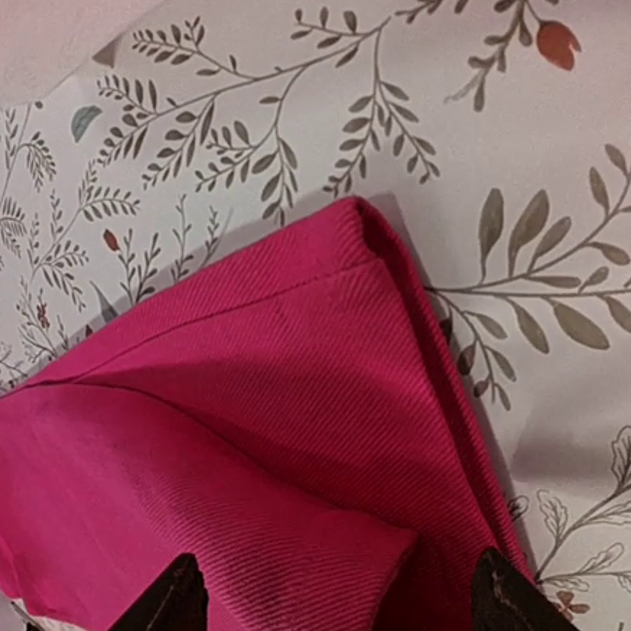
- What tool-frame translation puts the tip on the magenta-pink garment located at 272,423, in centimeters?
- Left: 1.7 centimeters, up: 0.5 centimeters, forward: 4.8 centimeters
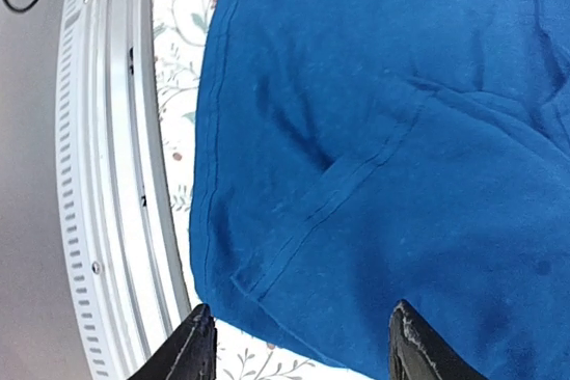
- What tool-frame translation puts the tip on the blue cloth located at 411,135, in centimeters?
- Right: 5.7 centimeters, up: 1.5 centimeters, forward: 9.3 centimeters
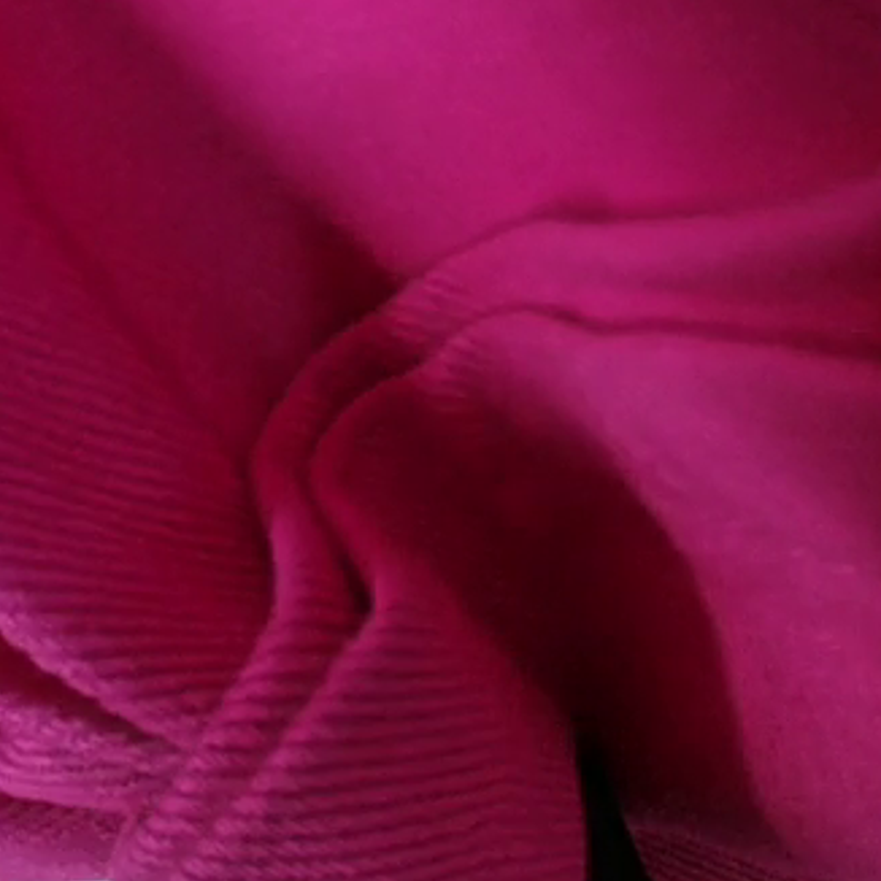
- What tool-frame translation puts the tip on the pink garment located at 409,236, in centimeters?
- Left: 0.9 centimeters, up: 5.8 centimeters, forward: 1.9 centimeters
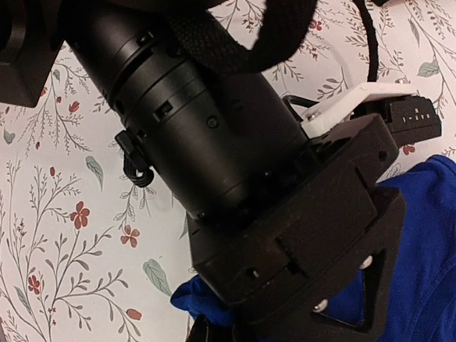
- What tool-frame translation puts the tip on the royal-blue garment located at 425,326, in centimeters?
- Right: 12.0 centimeters, down: 3.6 centimeters, back: 0.3 centimeters
